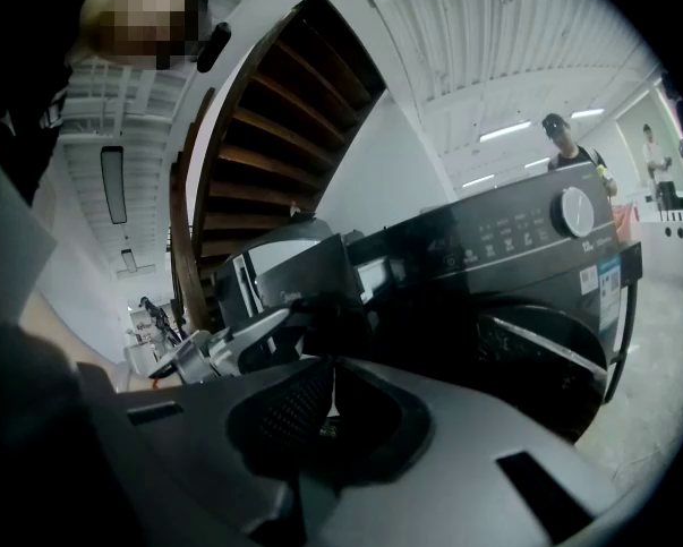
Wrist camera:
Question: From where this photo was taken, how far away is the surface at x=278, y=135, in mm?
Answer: Its depth is about 1025 millimeters.

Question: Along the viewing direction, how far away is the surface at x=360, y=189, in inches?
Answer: I'd say 67.0 inches.

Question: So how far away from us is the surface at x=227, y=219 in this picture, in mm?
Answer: Roughly 1263 millimeters from the viewpoint.

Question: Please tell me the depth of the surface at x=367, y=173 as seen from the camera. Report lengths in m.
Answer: Its depth is about 1.629 meters.

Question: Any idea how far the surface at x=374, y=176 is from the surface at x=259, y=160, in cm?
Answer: I'd say 111.1 centimeters.

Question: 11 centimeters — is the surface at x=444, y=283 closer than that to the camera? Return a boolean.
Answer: False

